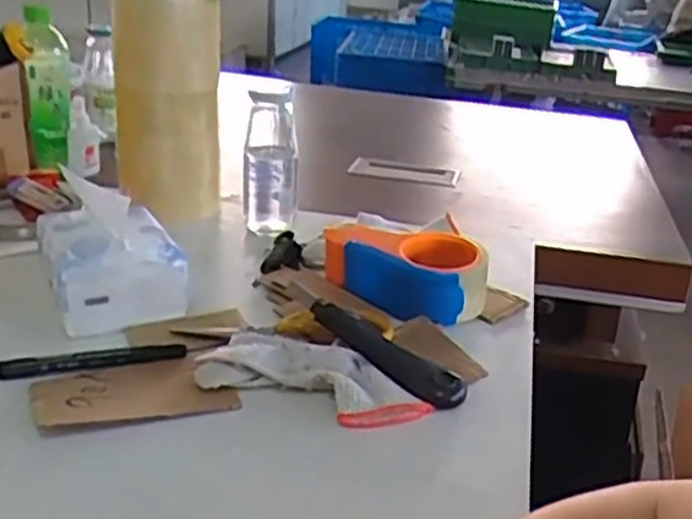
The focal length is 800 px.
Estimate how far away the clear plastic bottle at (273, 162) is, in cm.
89.6
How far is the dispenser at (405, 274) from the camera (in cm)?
76.3
